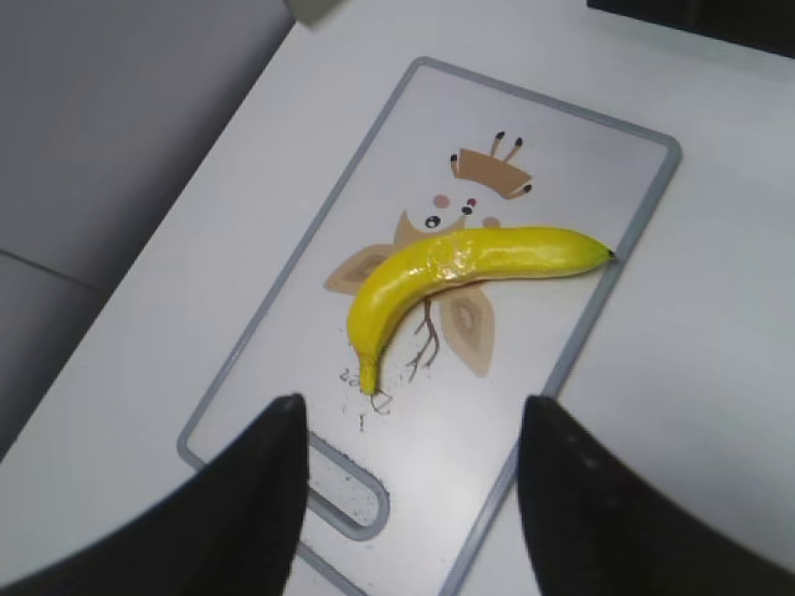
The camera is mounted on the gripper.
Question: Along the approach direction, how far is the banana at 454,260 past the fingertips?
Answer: 275 mm

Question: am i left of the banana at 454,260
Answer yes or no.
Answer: Yes

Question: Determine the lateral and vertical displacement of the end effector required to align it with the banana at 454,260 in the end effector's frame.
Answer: Right: 31 mm and down: 54 mm

